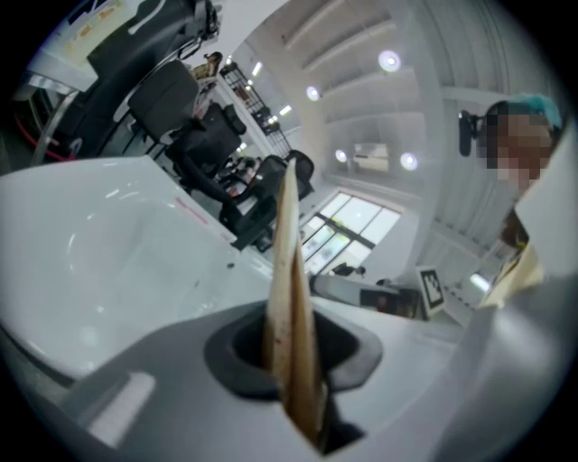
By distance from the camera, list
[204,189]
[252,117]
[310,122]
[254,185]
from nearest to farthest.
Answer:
[204,189] < [254,185] < [252,117] < [310,122]

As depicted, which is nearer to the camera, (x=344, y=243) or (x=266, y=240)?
(x=266, y=240)

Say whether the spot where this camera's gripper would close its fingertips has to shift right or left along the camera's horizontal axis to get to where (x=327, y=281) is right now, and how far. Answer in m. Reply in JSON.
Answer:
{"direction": "right", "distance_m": 0.030}

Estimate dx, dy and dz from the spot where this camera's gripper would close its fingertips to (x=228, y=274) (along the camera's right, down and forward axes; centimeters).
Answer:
(-17.3, 6.6, 22.5)

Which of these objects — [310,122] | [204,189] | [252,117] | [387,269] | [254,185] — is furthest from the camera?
[310,122]

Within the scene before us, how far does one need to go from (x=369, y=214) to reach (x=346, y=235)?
50.22 inches

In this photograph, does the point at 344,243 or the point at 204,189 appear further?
the point at 344,243

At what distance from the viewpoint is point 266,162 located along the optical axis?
3.358 feet

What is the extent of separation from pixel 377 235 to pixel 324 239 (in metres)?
1.899

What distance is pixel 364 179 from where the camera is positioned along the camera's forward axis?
16.135 feet

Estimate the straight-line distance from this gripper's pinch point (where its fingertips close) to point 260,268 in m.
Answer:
0.356

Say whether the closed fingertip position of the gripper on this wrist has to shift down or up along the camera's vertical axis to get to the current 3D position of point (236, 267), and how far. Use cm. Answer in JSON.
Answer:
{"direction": "down", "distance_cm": 5.0}

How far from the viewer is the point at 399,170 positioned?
377.5 cm

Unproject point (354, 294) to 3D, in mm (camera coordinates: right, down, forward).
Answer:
(66, 67, 125)

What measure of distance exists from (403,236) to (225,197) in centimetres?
452.6

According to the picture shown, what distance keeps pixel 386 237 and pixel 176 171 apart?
4.782 meters

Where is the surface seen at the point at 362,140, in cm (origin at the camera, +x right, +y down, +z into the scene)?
(275.0, -345.7, 430.0)

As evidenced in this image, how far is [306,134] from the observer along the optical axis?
513.7 centimetres

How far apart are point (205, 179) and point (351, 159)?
19.870ft

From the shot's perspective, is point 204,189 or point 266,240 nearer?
point 204,189

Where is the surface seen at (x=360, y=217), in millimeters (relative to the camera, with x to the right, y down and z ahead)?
(2693, -508, 4886)

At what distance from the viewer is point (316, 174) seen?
6.297 m

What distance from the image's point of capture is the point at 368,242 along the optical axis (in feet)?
13.675

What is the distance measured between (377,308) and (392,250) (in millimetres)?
4300

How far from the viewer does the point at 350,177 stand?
5385 millimetres

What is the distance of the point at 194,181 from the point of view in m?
0.723

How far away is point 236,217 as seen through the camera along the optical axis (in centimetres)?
93.5
